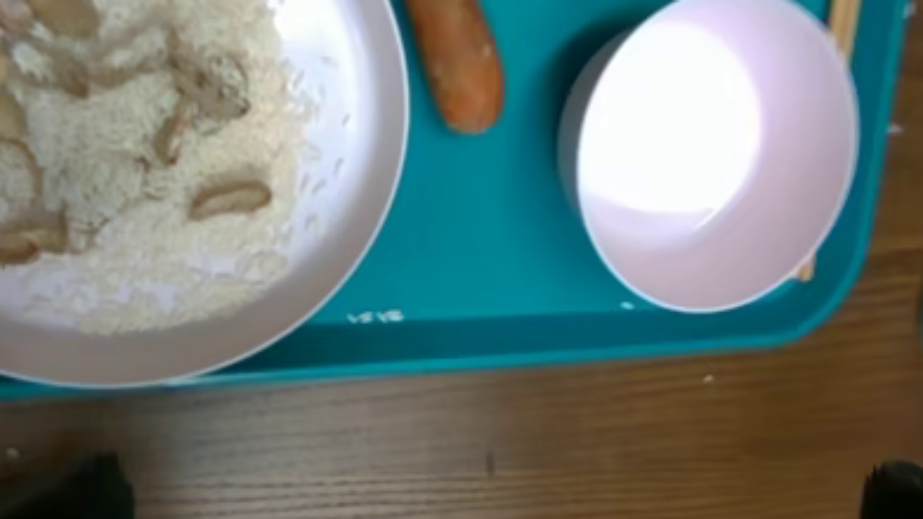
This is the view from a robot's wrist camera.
i wonder if the white bowl near 709,126 is wider than 30 centimetres
[a] Yes
[b] No
[b]
distance camera the white bowl near 709,126
[a] 8 centimetres
[b] 33 centimetres
[c] 16 centimetres
[d] 64 centimetres
[b]
